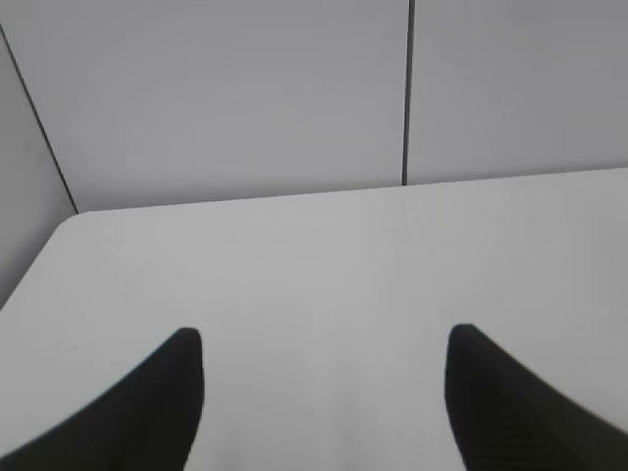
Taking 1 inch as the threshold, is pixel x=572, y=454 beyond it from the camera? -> Yes
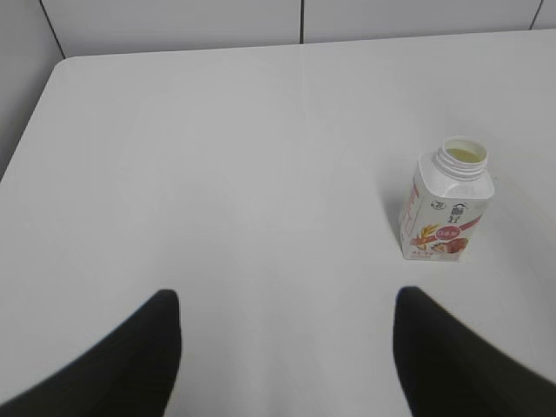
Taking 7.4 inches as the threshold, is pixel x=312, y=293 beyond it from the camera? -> Yes
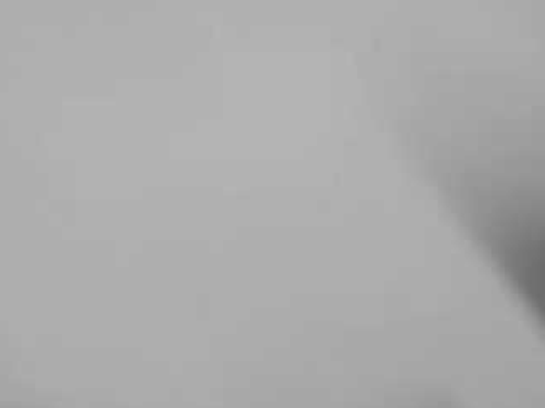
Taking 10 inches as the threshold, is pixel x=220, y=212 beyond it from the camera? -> No
